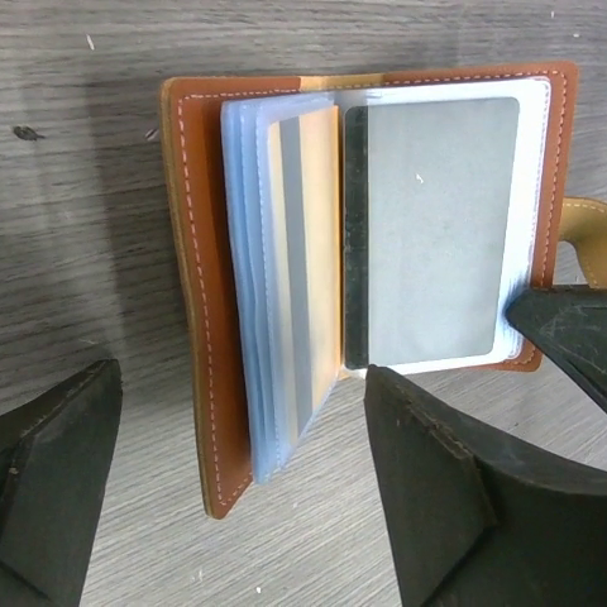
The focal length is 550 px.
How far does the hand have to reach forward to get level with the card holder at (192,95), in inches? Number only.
1.2
